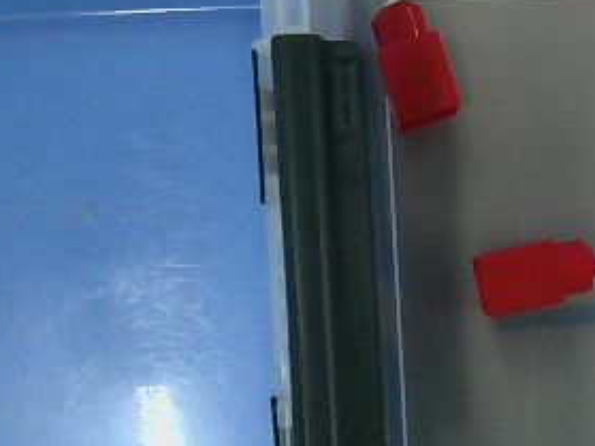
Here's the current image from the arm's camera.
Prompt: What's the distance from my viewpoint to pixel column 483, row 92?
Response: Around 509 millimeters.

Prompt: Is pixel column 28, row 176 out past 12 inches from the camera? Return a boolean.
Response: true

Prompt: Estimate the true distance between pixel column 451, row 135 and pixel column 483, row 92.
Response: About 27 millimeters apart.

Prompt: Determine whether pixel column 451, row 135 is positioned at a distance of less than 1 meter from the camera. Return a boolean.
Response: true

